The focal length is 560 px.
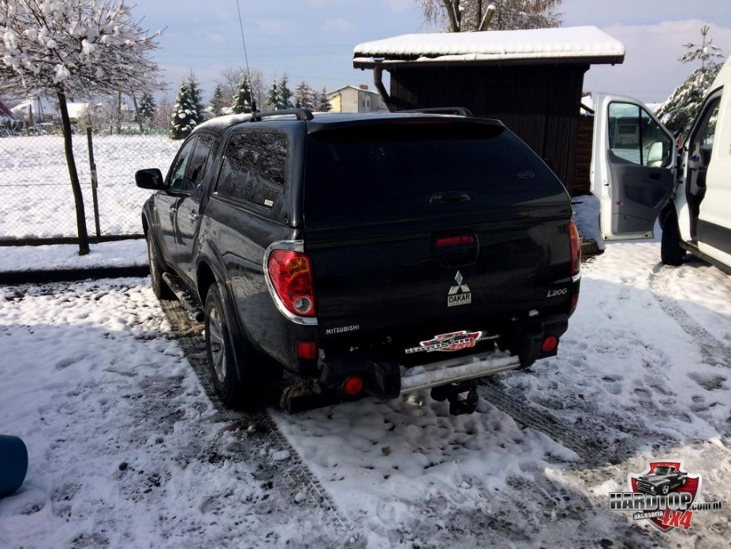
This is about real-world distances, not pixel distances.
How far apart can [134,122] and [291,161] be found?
77.6 meters

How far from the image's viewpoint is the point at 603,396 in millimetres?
4319

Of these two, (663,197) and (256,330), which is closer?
(256,330)

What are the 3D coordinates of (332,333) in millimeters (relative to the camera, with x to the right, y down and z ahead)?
(-176, 311, 2939)

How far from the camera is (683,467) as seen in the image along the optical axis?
3.40m

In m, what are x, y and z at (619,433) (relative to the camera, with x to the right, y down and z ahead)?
(1.73, 1.08, 3.78)

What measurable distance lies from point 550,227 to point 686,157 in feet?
16.4

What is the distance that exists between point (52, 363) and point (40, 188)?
13832 millimetres

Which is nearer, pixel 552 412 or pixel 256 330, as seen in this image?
pixel 256 330

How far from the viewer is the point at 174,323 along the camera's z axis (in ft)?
20.1

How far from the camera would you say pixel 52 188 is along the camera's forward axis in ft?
55.4

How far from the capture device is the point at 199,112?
5138 cm

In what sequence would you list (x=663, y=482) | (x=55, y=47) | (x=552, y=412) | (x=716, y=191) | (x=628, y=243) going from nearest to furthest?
(x=663, y=482), (x=552, y=412), (x=716, y=191), (x=55, y=47), (x=628, y=243)

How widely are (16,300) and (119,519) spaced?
521cm

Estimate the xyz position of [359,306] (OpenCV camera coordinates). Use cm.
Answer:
(-3, 17, 295)

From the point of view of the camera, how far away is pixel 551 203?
343 centimetres

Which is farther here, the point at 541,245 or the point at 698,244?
the point at 698,244

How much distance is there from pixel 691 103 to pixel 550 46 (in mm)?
7368

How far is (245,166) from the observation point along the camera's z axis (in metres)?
3.86

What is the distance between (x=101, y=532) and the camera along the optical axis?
287 cm

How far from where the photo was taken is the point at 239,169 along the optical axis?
3948 mm

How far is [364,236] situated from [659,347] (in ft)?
12.1

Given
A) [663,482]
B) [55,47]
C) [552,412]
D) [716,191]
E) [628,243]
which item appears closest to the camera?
[663,482]
